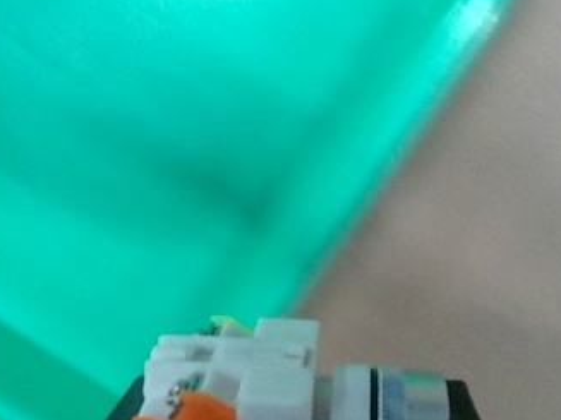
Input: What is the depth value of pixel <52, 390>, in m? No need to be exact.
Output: I'd estimate 0.28 metres.
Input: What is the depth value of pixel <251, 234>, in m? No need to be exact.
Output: I'd estimate 0.25 metres.
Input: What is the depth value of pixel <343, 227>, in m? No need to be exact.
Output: I'd estimate 0.22 metres.
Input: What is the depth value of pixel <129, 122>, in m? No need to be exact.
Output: I'd estimate 0.25 metres.
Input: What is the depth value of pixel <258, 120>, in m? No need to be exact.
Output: I'd estimate 0.24 metres.
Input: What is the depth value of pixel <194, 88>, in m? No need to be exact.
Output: I'd estimate 0.24 metres.
